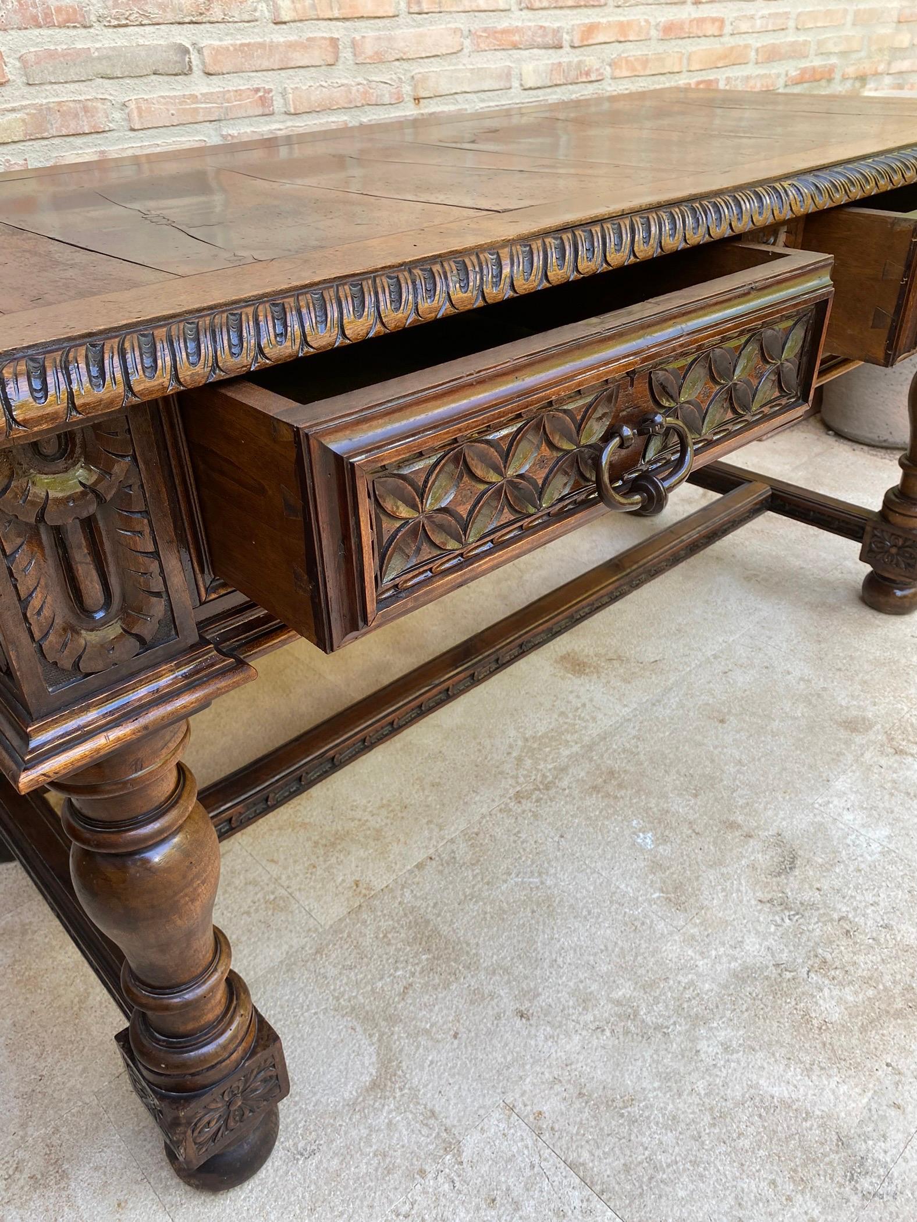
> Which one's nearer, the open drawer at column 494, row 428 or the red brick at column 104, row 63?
the open drawer
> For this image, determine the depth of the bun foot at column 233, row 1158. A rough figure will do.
about 1.4 m
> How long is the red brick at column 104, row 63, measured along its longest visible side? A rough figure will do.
about 0.2 m
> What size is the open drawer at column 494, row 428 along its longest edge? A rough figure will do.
about 0.6 m
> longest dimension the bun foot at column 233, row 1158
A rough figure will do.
about 0.1 m
